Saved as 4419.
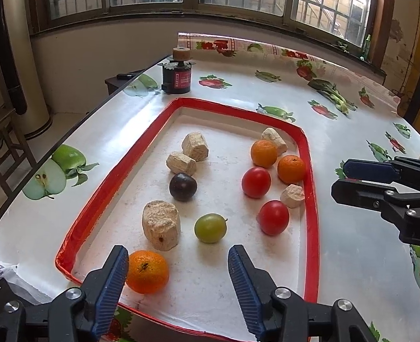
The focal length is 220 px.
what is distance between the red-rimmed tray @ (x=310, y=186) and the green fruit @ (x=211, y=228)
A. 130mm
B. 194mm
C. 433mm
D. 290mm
A. 130mm
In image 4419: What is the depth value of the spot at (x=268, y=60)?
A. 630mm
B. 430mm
A. 630mm
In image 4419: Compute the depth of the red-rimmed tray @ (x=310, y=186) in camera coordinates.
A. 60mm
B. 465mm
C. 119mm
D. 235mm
D. 235mm
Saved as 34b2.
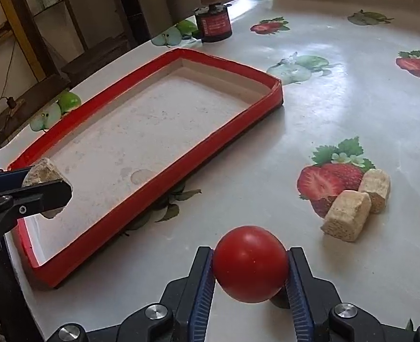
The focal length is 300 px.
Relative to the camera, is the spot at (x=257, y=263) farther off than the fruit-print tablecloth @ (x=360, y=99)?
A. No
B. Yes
A. No
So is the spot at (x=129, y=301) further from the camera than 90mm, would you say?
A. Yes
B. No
A. Yes
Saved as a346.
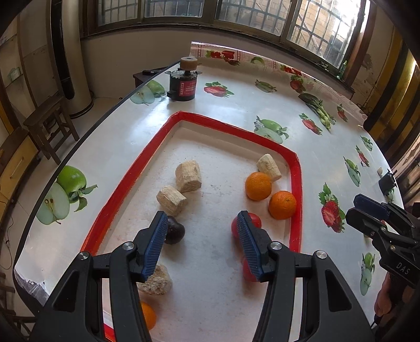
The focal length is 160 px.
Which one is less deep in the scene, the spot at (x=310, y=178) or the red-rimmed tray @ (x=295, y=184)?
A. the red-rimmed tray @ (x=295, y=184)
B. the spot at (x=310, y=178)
A. the red-rimmed tray @ (x=295, y=184)
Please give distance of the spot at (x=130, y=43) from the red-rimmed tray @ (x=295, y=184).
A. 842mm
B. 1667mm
B. 1667mm
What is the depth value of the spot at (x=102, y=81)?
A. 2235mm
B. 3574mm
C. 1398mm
C. 1398mm
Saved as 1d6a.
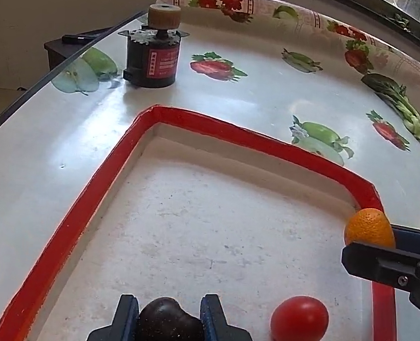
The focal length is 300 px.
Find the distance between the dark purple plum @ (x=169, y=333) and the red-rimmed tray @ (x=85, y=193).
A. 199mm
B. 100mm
B. 100mm
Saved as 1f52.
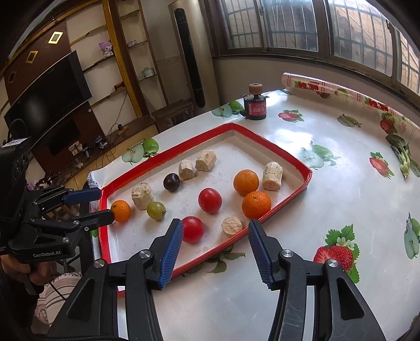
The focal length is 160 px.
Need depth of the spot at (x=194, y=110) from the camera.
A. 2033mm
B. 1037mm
A. 2033mm
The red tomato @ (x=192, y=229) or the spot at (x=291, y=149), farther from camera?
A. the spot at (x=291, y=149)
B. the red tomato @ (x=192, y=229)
A. the spot at (x=291, y=149)
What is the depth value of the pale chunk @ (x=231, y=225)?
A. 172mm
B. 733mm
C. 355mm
A. 172mm
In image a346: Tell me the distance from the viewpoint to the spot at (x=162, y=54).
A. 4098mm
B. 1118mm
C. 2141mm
B. 1118mm
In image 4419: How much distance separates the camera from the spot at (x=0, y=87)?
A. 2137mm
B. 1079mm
B. 1079mm
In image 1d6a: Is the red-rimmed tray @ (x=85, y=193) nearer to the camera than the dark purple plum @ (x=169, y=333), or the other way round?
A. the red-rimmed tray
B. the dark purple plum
B. the dark purple plum
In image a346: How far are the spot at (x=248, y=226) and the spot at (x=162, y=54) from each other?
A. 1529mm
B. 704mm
A. 1529mm
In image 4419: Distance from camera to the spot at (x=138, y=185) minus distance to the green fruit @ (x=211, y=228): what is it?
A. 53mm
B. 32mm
A. 53mm
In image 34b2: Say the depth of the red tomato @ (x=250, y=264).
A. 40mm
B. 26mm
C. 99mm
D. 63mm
C. 99mm
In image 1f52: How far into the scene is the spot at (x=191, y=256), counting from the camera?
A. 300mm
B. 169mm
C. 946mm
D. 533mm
B. 169mm
